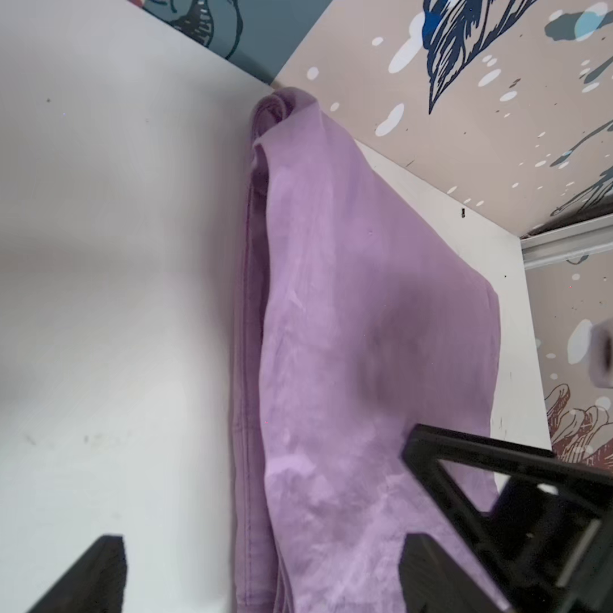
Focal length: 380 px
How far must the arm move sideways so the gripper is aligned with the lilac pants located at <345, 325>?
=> Estimate: 1.7 inches to the right.
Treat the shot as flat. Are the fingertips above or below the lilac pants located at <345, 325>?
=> In the shot, the fingertips are below the lilac pants located at <345, 325>.
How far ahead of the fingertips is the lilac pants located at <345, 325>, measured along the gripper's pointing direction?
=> About 5.0 inches.
